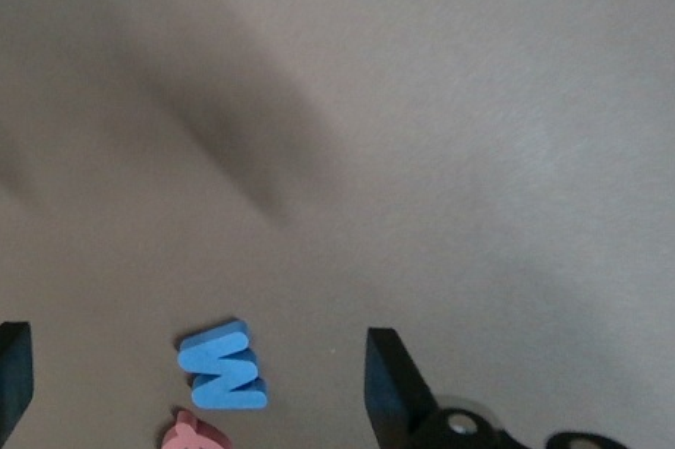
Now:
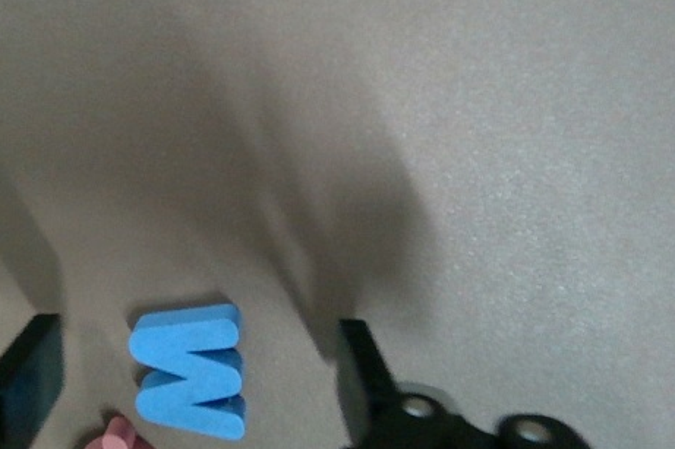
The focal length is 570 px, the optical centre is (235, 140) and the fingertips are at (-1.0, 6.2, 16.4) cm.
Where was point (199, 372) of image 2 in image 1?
[228, 369]
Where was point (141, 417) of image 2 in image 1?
[198, 407]
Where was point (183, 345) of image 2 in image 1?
[215, 354]
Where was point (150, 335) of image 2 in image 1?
[191, 352]
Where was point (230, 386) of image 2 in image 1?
[251, 374]
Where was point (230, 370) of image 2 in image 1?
[248, 363]
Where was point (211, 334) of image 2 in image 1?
[232, 342]
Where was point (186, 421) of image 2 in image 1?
[228, 403]
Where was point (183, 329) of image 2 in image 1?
[213, 344]
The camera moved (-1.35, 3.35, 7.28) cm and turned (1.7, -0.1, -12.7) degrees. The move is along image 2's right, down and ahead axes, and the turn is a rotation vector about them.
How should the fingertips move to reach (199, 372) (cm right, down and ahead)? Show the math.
Same point in image 1: (228, 369)
Lens distortion: small
Without the rotation = (228, 369) rotated by (-1.7, 0.1, 12.7) degrees = (176, 382)
Disparity in x = 176 − 199 = -23 px
Pixels from centre = 176 − 235 = -59 px
Depth = (focal length × move right − pixels from centre × move ahead) / disparity = (570 × (-1.35) − (-59) × 7.28) / (-23) = (-769.5 − (-429.52)) / (-23) = -339.98 / (-23) = 14.8 cm
Right of the camera = (x − centre x) × depth / focal length = (199 − 235) × 14.8 / 570 = -0.9 cm
Down from the camera = (y − centre y) × depth / focal length = (372 − 140) × 14.8 / 570 = 6.0 cm
Offset = (right, down, depth) − fingertips = (-0.9, 6.0, 14.8) − (-1.0, 6.2, 16.4) = (0.1, -0.2, -1.6) cm
If I closed now, would that point be between the fingertips? yes
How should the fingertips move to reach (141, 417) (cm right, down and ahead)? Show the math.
Same point in image 1: (198, 407)
Lens distortion: small
Without the rotation = (198, 407) rotated by (-1.7, 0.1, 12.7) degrees = (138, 413)
Disparity in y = 413 − 417 = -4 px, too small to triangulate
Depth by eye ≈ 17.0 cm
Right of the camera = (x − centre x) × depth / focal length = (141 − 235) × 17.0 / 570 = -2.8 cm
Down from the camera = (y − centre y) × depth / focal length = (417 − 140) × 17.0 / 570 = 8.3 cm
Offset = (right, down, depth) − fingertips = (-2.8, 8.3, 17.0) − (-1.0, 6.2, 16.4) = (-1.8, 2.1, 0.6) cm
If I closed now, would that point be between the fingertips? no
